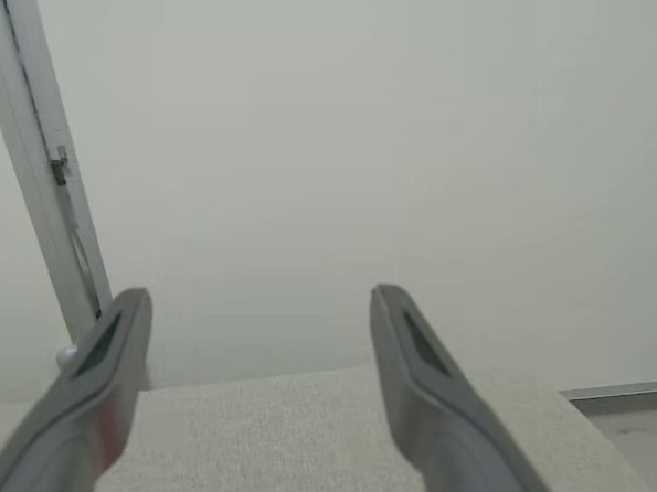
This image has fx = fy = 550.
**depth check: the spot at [631, 183] beyond the spot at [292, 125]?
Options: No | Yes**
Yes

**What's the distance from my viewpoint to the spot at [166, 313]?
Options: 67.5 centimetres | 132.4 centimetres | 509.1 centimetres | 259.6 centimetres**
67.5 centimetres

**The spot at [528, 225] is it farther from camera than the spot at [493, 40]?
Options: No | Yes**
Yes

**What's the length of the vector from the spot at [631, 183] to the spot at [292, 125]?
Options: 19.1 centimetres | 84.4 centimetres | 177.3 centimetres | 40.2 centimetres**
40.2 centimetres

**I'm checking: the spot at [433, 266] further than 30 centimetres from the camera?
Options: No | Yes**
Yes

**Find the depth of the spot at [279, 227].
Options: 125.3 centimetres | 64.2 centimetres**
64.2 centimetres

